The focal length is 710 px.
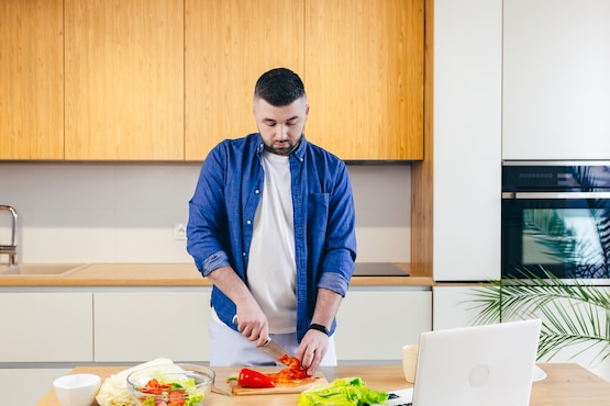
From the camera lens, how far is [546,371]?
1.93 m

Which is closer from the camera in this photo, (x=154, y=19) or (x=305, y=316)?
(x=305, y=316)

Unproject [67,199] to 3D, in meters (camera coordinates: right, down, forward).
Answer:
(-1.25, -0.02, 3.75)

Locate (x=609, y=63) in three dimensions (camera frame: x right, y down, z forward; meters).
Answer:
(1.38, -0.63, 3.22)

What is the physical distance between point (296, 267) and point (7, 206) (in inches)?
81.3

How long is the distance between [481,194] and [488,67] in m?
0.58

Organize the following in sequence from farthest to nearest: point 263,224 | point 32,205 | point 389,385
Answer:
point 32,205, point 263,224, point 389,385

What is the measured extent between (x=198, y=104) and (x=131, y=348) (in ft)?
3.84

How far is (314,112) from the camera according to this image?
338 centimetres

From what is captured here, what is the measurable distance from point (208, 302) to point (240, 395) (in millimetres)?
1588

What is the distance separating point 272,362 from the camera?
211cm

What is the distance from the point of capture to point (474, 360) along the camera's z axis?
1.48m

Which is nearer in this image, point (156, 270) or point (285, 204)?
point (285, 204)

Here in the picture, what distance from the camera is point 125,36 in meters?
3.36

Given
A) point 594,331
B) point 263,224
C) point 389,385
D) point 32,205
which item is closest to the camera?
point 389,385

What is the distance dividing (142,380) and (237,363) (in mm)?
624

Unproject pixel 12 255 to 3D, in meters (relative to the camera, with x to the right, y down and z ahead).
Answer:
(-1.49, 0.27, 3.62)

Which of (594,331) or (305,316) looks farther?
(594,331)

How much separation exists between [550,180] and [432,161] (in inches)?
21.1

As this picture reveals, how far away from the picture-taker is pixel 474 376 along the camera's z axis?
1497 millimetres

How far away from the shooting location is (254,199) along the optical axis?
2168 millimetres

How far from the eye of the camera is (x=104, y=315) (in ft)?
10.5

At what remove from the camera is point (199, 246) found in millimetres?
2107
